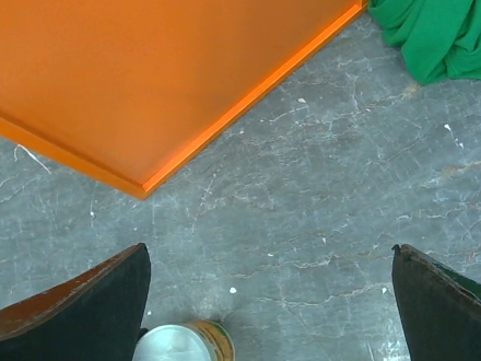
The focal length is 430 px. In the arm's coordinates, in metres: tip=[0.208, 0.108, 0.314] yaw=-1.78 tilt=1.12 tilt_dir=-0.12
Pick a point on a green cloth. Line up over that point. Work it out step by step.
Green cloth: pixel (467, 12)
Where the gripper would land: (326, 291)
Offset right in the image ≈ 0.143 m
Offset up in the image ≈ 0.249 m
Image right, in the arm's axes = (cos(yaw), sin(yaw)) = (cos(-1.78), sin(-1.78)) = (-0.208, -0.978)
Image up, in the arm's axes = (-sin(yaw), cos(yaw)) = (0.978, -0.208)
Move = offset right × image right + offset up × image up = 0.143 × (-0.208, -0.978) + 0.249 × (0.978, -0.208) = (0.214, -0.192) m
Target = tip + move = (0.208, 0.108) + (0.214, -0.192) = (0.422, -0.084) m
Length of the move = √(0.214² + (-0.192)²) = 0.288 m
Lined up before the move (within 0.02 m)? 0.288 ≥ 0.02, so no
